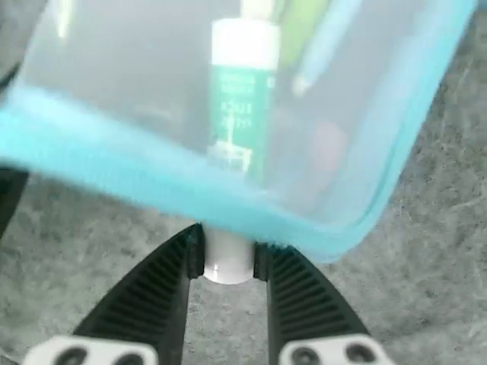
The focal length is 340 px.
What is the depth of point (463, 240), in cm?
21.0
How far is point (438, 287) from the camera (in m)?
0.220
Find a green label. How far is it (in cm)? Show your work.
Location: (240, 90)
Opposite edges: (233, 168), (243, 69)
Size in pixels = sqrt((243 - 233)^2 + (168 - 69)^2) = 100 px
Actual size: about 3.1 cm
Distance = focal length * actual size / size in pixels = 340 * 3.1 / 100 = 10.5 cm
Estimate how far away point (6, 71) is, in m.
0.174
